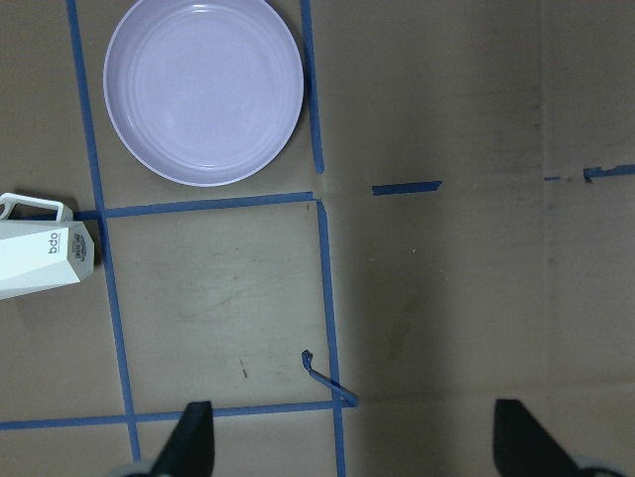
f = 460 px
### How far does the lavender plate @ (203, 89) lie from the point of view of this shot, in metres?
0.471

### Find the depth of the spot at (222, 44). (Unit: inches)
18.3

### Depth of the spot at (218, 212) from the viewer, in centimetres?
49.4

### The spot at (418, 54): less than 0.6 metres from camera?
Yes.

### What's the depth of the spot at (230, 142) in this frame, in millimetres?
477

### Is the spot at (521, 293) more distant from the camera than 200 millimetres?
Yes.

